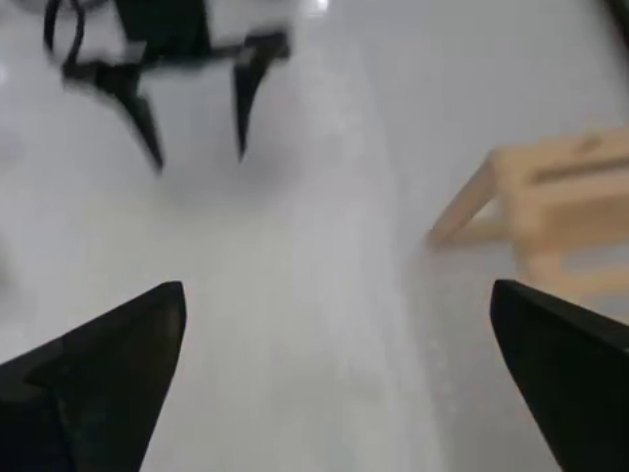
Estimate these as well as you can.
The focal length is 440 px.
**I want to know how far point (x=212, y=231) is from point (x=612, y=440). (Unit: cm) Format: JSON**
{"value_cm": 39.2}

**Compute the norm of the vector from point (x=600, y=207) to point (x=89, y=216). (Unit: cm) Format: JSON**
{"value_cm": 43.7}

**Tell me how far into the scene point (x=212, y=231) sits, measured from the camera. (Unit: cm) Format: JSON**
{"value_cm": 43.3}

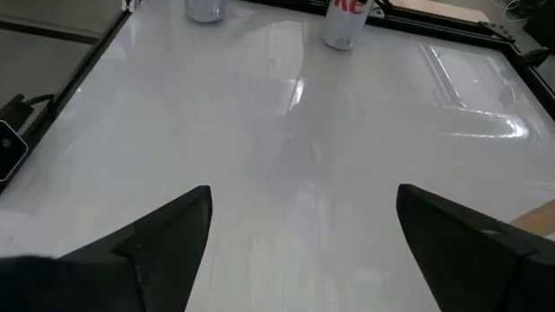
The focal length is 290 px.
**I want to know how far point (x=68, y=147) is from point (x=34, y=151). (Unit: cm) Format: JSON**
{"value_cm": 2.9}

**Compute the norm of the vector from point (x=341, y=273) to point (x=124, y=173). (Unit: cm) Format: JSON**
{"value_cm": 22.9}

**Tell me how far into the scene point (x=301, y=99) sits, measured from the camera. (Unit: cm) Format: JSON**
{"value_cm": 40.4}

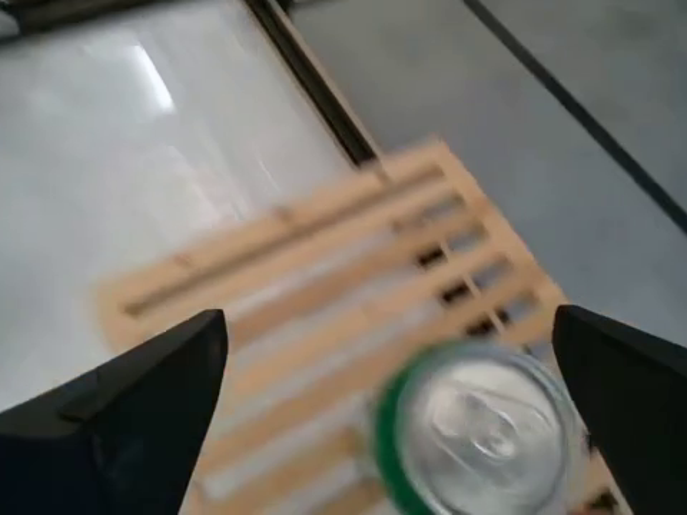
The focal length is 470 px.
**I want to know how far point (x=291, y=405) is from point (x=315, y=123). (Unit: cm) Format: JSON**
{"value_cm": 38.2}

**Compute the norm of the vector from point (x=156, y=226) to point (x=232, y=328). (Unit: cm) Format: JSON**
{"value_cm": 25.5}

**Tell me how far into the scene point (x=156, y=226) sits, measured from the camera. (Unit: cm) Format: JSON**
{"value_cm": 47.1}

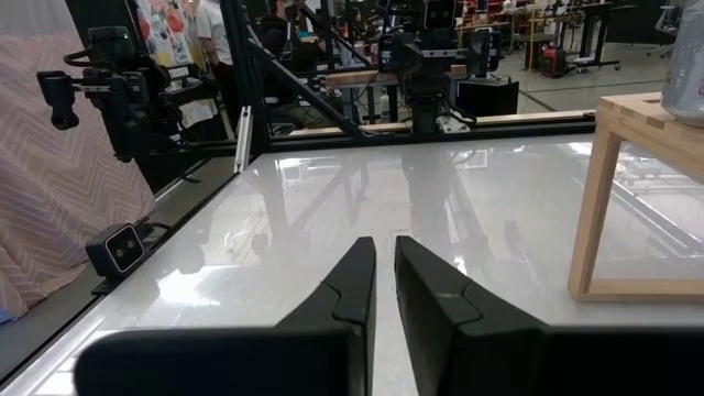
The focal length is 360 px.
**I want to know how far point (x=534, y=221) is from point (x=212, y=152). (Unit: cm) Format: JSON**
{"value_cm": 65.5}

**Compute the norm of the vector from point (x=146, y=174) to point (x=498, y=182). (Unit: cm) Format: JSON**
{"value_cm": 264.6}

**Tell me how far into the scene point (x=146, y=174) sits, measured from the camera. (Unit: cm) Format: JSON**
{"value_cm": 256.1}

